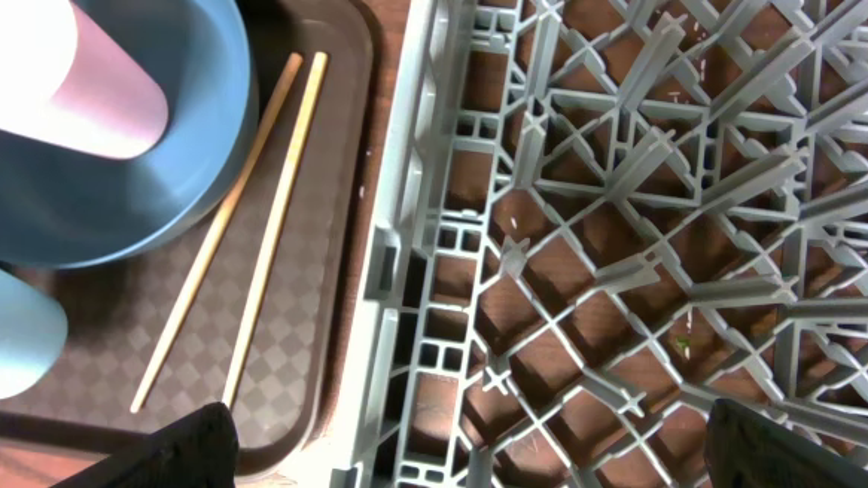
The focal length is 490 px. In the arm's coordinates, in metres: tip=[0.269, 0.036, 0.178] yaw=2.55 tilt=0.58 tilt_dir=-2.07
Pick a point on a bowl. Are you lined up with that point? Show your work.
Bowl: at (85, 209)
Where the gripper would land: (481, 375)
Error right in the image ≈ -0.251 m
Error up in the image ≈ 0.100 m
Image right, in the arm's axes = (cos(yaw), sin(yaw)) = (cos(2.55), sin(2.55)) = (-0.830, 0.558)
Image up, in the arm's axes = (-sin(yaw), cos(yaw)) = (-0.558, -0.830)
Move = error right × image right + error up × image up = -0.251 × (-0.830, 0.558) + 0.100 × (-0.558, -0.830) = (0.153, -0.223) m
Target = tip + move = (0.269, 0.036) + (0.153, -0.223) = (0.422, -0.187) m
Length of the move = √(0.153² + (-0.223)²) = 0.270 m
Lined up (within 0.02 m)? 0.270 ≥ 0.02, so no
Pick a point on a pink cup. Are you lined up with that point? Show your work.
Pink cup: at (75, 97)
Where the gripper would land: (481, 375)
Error right in the image ≈ -0.194 m
Error up in the image ≈ 0.135 m
Image right, in the arm's axes = (cos(yaw), sin(yaw)) = (cos(2.55), sin(2.55)) = (-0.830, 0.558)
Image up, in the arm's axes = (-sin(yaw), cos(yaw)) = (-0.558, -0.830)
Move = error right × image right + error up × image up = -0.194 × (-0.830, 0.558) + 0.135 × (-0.558, -0.830) = (0.086, -0.220) m
Target = tip + move = (0.269, 0.036) + (0.086, -0.220) = (0.355, -0.184) m
Length of the move = √(0.086² + (-0.220)²) = 0.236 m
Lined up (within 0.02 m)? 0.236 ≥ 0.02, so no
